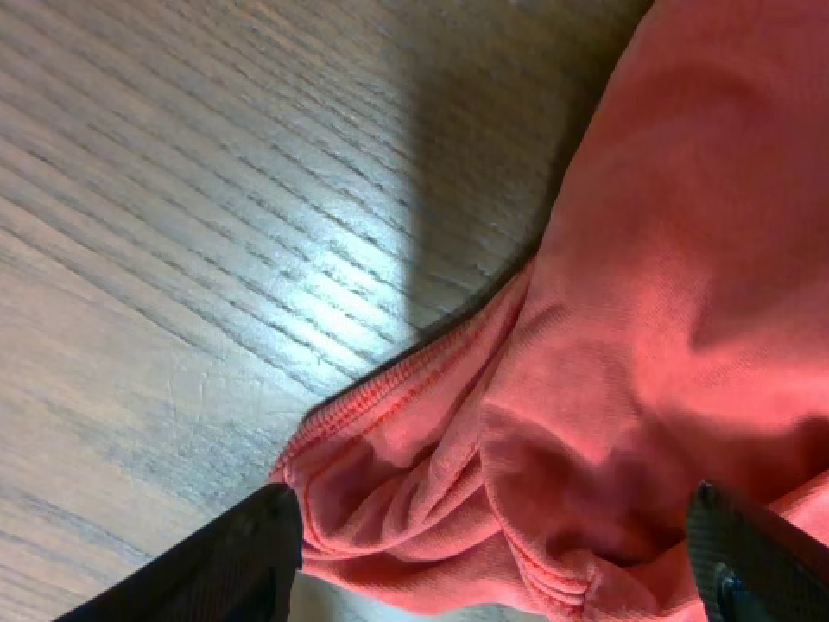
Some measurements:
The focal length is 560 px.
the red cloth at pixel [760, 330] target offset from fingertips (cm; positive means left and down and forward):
(-5.6, -1.8, 3.2)
